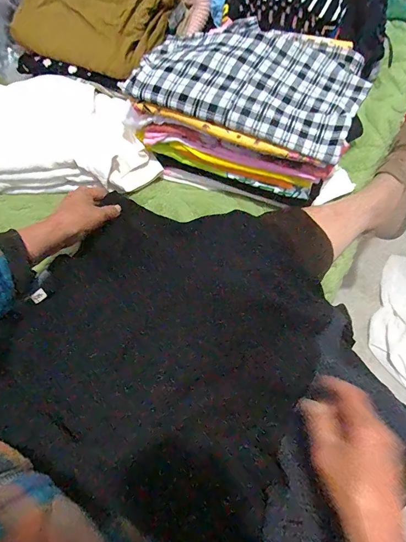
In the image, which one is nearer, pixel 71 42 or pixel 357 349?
pixel 71 42

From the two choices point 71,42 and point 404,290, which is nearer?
point 71,42

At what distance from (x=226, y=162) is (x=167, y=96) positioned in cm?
12.0

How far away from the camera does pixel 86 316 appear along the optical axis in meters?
0.433

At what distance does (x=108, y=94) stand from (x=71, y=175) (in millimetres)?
161

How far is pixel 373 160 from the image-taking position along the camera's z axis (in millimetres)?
591

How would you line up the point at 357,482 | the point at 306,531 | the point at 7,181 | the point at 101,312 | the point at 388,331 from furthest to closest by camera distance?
1. the point at 388,331
2. the point at 7,181
3. the point at 101,312
4. the point at 306,531
5. the point at 357,482

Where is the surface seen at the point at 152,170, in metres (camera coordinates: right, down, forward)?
(-0.084, -0.167, 0.559)

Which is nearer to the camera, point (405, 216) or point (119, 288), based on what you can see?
point (119, 288)

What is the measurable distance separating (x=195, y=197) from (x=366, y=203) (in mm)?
275

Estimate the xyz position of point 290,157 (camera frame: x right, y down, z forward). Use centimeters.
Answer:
(11.2, -14.5, 43.4)

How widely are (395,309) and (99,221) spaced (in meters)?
0.796

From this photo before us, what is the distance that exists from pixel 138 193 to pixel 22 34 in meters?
0.360

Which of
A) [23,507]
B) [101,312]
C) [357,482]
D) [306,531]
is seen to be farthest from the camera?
[101,312]

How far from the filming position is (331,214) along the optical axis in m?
0.523

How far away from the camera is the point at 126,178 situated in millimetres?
552

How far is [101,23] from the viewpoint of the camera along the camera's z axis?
58.0cm

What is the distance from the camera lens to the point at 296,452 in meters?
0.327

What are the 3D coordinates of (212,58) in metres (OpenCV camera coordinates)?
(0.012, -0.285, 0.455)

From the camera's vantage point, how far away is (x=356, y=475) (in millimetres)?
256

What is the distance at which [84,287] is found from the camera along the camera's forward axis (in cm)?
44.4

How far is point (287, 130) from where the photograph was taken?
424mm

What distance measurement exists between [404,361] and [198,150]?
0.717 metres
